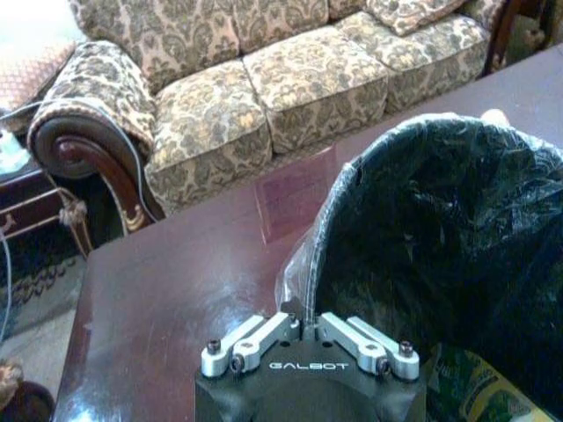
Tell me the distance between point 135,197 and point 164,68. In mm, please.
About 602mm, straight-line.
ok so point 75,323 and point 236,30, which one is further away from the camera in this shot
Point 236,30 sits farther back.
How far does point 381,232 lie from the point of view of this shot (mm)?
289mm, roughly.
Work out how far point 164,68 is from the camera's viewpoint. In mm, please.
It's about 1506mm away.
